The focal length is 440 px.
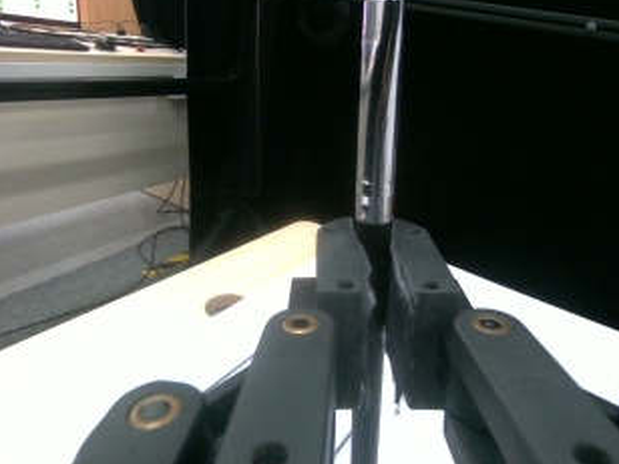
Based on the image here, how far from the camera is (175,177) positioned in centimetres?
185.7

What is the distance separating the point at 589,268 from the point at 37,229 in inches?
74.75

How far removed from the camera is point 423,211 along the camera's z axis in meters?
1.302

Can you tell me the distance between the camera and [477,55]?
3.573 feet

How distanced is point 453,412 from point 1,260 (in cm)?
181.5

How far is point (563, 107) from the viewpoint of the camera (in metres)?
1.002

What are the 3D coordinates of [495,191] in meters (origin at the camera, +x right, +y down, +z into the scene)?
(0.503, -0.109, 1.156)

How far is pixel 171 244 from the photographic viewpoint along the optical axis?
6.325ft

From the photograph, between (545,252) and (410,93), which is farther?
(410,93)

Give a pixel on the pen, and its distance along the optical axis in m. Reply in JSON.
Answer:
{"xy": [378, 109], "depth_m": 0.085}

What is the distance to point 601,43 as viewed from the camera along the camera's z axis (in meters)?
0.925

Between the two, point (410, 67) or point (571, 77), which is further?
point (410, 67)

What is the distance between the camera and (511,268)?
46.68 inches

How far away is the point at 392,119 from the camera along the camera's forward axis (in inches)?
3.41

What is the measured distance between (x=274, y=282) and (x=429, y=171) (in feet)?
2.840

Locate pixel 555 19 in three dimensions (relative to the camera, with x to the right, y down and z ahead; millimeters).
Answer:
(553, -479, 947)

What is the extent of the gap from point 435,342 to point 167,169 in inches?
72.88

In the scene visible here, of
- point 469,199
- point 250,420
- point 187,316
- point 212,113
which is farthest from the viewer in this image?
point 212,113
